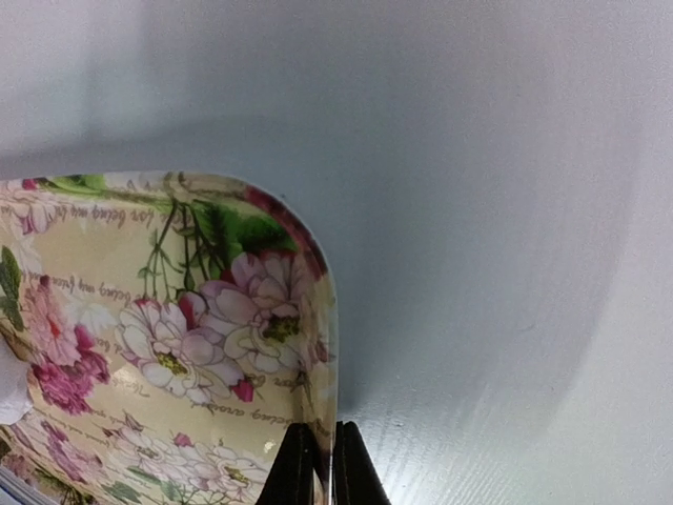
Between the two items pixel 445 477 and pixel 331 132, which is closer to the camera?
pixel 331 132

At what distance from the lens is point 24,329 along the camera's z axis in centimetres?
10.4

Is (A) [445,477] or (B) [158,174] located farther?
(A) [445,477]

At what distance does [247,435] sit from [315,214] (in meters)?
0.070

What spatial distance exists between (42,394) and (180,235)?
11.5 cm

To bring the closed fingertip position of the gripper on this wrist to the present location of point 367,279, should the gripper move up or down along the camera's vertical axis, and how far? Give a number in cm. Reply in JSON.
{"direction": "up", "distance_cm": 4.5}

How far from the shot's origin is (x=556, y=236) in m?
0.073

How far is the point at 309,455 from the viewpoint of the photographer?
0.265ft

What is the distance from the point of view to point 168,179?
7.9 cm

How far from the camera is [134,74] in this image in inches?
2.96

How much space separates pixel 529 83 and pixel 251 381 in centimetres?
9.9

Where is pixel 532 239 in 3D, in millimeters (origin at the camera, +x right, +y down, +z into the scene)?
(46, -3, 74)

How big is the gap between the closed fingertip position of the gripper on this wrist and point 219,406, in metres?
0.035

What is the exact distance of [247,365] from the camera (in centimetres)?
9.1

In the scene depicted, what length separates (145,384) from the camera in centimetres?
9.9

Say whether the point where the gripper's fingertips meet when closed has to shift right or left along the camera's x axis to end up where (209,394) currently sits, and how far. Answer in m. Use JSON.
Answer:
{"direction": "left", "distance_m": 0.037}

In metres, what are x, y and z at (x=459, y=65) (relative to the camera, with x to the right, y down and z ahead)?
(0.027, -0.038, 0.064)

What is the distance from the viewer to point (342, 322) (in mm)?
87

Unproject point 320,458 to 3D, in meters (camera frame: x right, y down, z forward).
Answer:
(-0.002, 0.052, 0.082)

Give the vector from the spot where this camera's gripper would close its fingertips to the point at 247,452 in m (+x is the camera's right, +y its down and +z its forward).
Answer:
(-0.028, 0.012, 0.008)

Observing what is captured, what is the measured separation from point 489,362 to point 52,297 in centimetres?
13.6

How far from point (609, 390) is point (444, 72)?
0.104 meters

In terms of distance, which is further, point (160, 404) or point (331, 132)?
point (160, 404)

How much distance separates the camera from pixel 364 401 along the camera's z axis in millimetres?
96

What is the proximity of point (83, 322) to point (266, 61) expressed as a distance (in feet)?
0.312
